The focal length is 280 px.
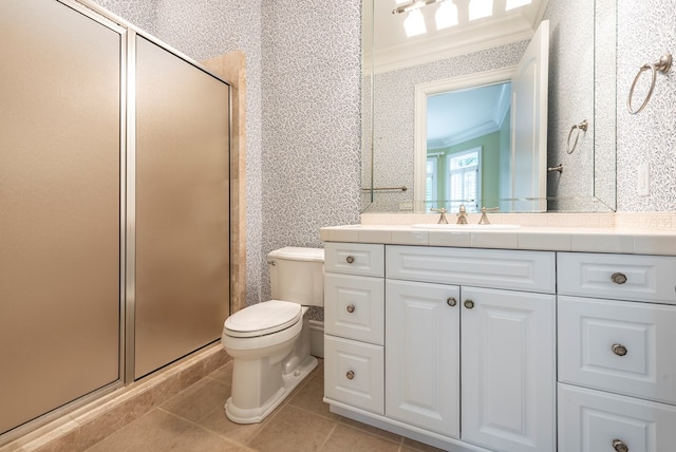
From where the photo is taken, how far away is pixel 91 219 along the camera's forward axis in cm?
120

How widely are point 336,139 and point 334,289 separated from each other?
102 cm

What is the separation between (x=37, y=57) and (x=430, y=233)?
5.25 feet

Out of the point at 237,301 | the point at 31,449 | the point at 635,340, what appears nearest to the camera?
the point at 635,340

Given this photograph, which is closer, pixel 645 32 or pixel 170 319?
pixel 645 32

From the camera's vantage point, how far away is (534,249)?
3.02 feet

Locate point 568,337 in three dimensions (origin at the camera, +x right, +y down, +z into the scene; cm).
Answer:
(72, 35, 88)

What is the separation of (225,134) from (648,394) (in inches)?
87.4

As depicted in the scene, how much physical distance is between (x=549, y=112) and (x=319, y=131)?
4.15 feet

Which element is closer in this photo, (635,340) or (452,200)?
(635,340)

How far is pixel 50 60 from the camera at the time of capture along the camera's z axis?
3.55ft

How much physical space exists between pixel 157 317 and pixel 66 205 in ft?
2.18

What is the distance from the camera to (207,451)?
3.71ft

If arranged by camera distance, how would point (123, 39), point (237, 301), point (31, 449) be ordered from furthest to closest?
point (237, 301), point (123, 39), point (31, 449)

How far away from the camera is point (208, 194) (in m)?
1.74

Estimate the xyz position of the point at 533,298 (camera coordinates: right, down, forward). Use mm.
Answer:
(639, 236, 923)

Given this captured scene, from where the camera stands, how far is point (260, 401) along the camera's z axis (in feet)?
4.34

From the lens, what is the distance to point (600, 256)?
844mm

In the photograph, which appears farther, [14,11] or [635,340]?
[14,11]

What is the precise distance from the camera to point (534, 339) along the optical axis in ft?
3.03

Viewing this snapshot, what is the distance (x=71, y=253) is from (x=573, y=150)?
2257 millimetres

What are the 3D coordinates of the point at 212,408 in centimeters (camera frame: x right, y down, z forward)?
(-61, 89, 139)

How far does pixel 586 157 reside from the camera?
1330 millimetres
